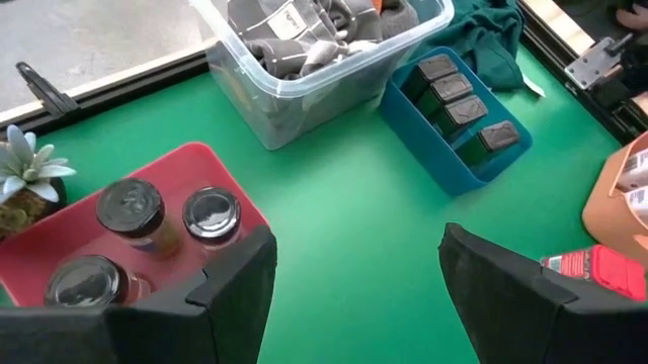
Aligning the claw with the red lid in the tool frame takes 31.4 centimetres right and 16.0 centimetres down.
Straight-line range from the fingertips to the red tray at [68, 236]: 30.6 centimetres.
Distance from the fingertips to the small artificial plant at [30, 171]: 28.1 centimetres.
The lateral offset of the blue tray at [458, 178] from the gripper fingertips is 15.6 centimetres right.
The photo places the blue tray at [458, 178] at a depth of 41.7 centimetres.
From where the picture was taken, the red lid is about 36.2 centimetres away.
